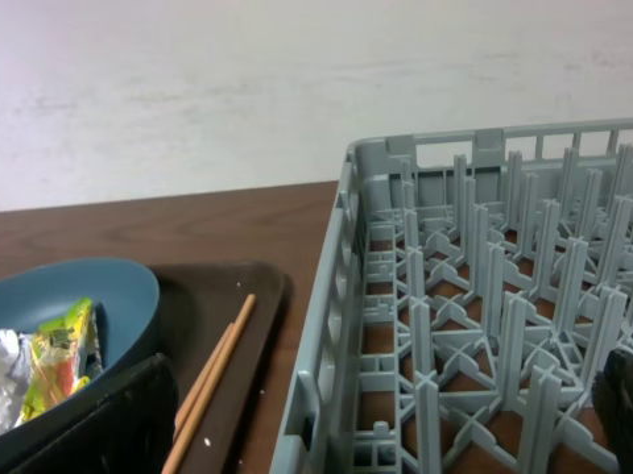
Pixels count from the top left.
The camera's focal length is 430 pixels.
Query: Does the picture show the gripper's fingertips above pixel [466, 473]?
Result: Yes.
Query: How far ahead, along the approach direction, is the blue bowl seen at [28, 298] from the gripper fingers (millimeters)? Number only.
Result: 239
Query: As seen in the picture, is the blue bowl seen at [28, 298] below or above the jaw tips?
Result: Above.
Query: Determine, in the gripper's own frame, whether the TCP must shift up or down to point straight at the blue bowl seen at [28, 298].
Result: down
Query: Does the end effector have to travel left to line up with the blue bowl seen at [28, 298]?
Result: Yes.
